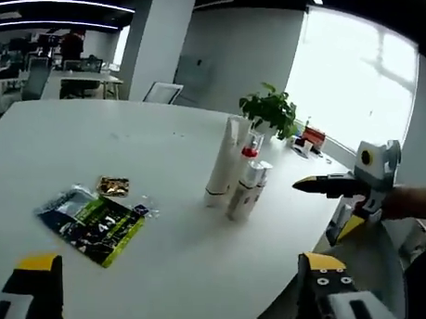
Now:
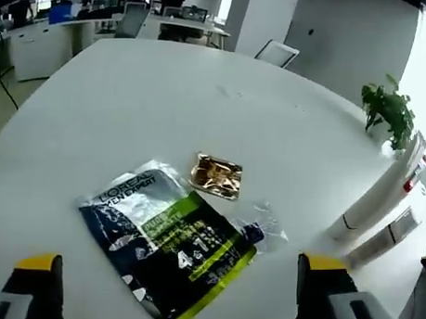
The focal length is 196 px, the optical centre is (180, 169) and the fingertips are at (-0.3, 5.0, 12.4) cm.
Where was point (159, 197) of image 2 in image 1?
[81, 201]
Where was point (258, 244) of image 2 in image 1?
[145, 214]
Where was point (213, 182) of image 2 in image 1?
[112, 189]
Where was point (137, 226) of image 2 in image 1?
[72, 217]
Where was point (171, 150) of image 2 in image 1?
[82, 177]
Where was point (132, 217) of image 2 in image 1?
[68, 213]
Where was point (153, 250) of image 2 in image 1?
[84, 226]
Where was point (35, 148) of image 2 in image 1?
out of view
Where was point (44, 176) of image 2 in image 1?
[7, 203]
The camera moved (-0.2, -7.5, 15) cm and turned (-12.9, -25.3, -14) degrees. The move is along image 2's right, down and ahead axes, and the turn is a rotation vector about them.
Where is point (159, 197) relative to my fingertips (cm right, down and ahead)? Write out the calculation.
Same point in image 1: (81, 201)
Lens distortion: noticeable, but triangulation still works here
With the camera's turn undone = (81, 201) rotated by (12.9, 25.3, 14) degrees = (175, 143)
Shift in y = 143 - 197 = -54 px
Pixels from centre = 143 - 169 = -26 px
Depth = (focal length * move down - pixels from centre * move ahead) / shift = (196 * (-7.5) - (-26) * 15) / (-54) = (-1470 - (-390)) / (-54) = -1080 / (-54) = 20.0 cm
Right of the camera ≈ -2.2 cm
Down from the camera ≈ 3.0 cm
Offset = (right, down, depth) - fingertips = (-2.2, 3.0, 20.0) - (-0.3, 5.0, 12.4) = (-1.9, -2.0, 7.6) cm
Is that point where the fingertips would close? no
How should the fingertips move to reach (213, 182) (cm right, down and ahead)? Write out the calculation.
Same point in image 1: (112, 189)
Lens distortion: small
With the camera's turn undone = (112, 189) rotated by (12.9, 25.3, 14) degrees = (203, 139)
Shift in y = 139 - 182 = -43 px
Pixels from centre = 139 - 169 = -30 px
Depth = (focal length * move down - pixels from centre * move ahead) / shift = (196 * (-7.5) - (-30) * 15) / (-43) = (-1470 - (-450)) / (-43) = -1020 / (-43) = 23.7 cm
Right of the camera = (x - centre x) * depth / focal length = (213 - 180) * 23.7 / 196 = 4.0 cm
Down from the camera = (y - centre y) * depth / focal length = (182 - 169) * 23.7 / 196 = 1.6 cm
Offset = (right, down, depth) - fingertips = (4.0, 1.6, 23.7) - (-0.3, 5.0, 12.4) = (4.3, -3.4, 11.3) cm
Is that point where the fingertips would close? no
